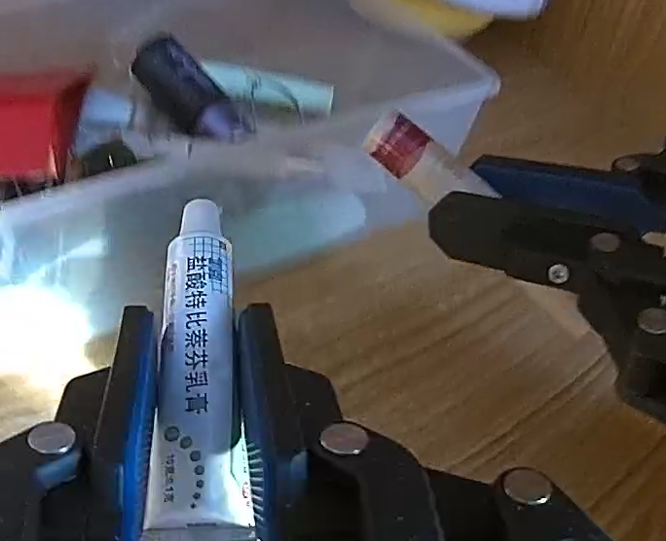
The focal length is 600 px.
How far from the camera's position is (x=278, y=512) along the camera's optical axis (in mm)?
79

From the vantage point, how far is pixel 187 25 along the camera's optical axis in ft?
0.975

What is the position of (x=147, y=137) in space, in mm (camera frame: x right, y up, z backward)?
(-72, 52, -221)

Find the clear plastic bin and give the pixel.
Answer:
(104, 207)

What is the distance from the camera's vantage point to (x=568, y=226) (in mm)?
135

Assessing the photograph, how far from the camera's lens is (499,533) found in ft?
0.247

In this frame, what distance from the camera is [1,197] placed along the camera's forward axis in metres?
0.155

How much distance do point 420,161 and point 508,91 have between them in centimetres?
25.3

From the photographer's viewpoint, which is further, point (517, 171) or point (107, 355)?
point (107, 355)

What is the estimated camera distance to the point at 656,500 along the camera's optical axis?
0.204 metres

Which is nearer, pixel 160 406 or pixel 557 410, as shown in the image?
pixel 160 406

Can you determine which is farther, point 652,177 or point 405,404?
point 405,404

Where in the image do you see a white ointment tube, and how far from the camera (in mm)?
(197, 324), 122 mm

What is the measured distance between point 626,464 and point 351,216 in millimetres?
155

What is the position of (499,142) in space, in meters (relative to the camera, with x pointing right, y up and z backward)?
(0.099, 0.070, -0.334)

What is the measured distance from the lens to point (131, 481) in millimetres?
80

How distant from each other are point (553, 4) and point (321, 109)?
227 millimetres

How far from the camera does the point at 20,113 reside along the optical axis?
0.475 ft

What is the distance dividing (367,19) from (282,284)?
0.134m
